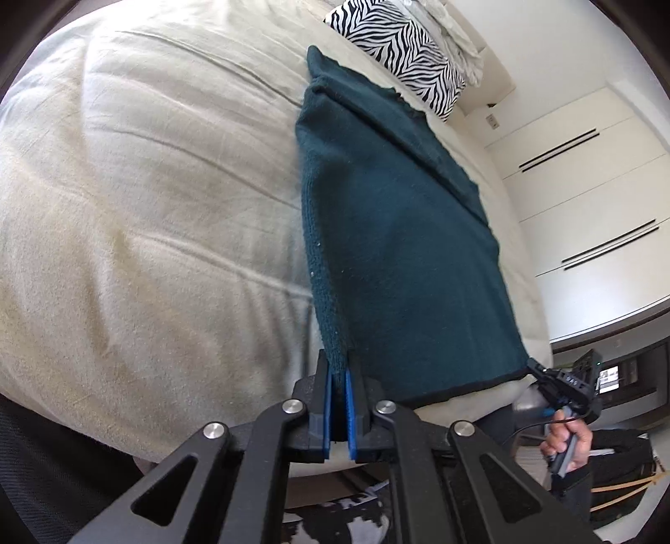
What is the true 3D distance from the cream bed seen at (138, 234) to the dark teal cloth seen at (401, 260)? -> 19.9 centimeters
The cream bed seen at (138, 234) vs the dark teal cloth seen at (401, 260), which is nearer the lens? -> the cream bed
Depth-wise, point (514, 178) or point (349, 438): which comes first? -> point (349, 438)
What depth does the camera see point (384, 198) at? -> 24.3 centimeters
Which sits in front relative to the camera, point (275, 427) or point (334, 508)? -> point (275, 427)
How far does point (330, 85) lie from the point of view of this shot? -> 24.4 centimeters
